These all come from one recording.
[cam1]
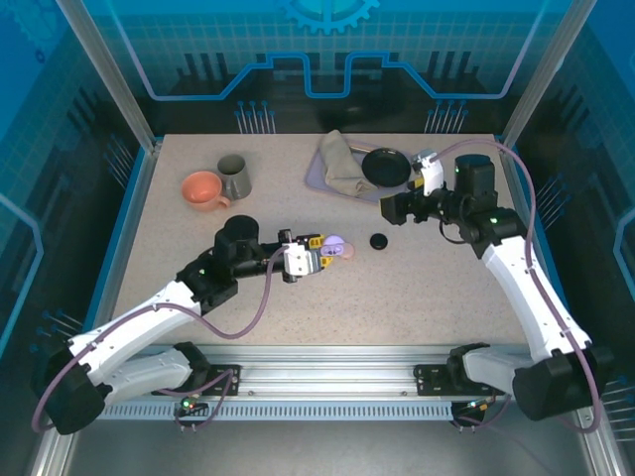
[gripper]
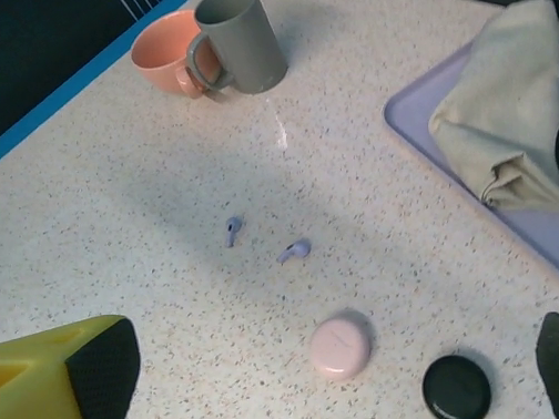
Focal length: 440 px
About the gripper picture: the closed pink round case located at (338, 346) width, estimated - 5 cm.
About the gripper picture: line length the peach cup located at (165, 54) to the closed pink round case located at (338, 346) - 47 cm.
